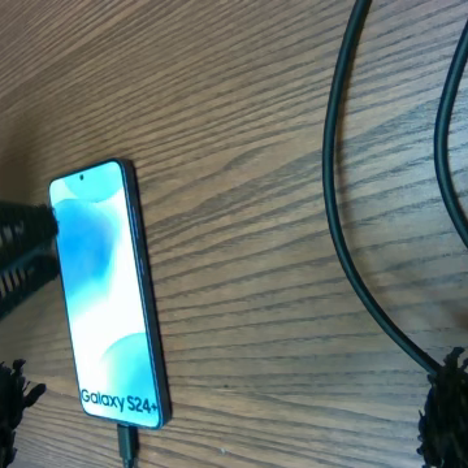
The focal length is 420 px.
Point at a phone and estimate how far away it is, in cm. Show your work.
Position in the image: (94, 194)
Opposite edges: (89, 167), (128, 423)
Size in the image = √((128 - 89)² + (423 - 167)²) = 259 px
Real size ≈ 15.6 cm
Depth = focal length × real size / size in the image = 420 × 15.6 / 259 = 25.3 cm
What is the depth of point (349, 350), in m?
0.185
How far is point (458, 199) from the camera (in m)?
0.157
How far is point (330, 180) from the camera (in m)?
0.179
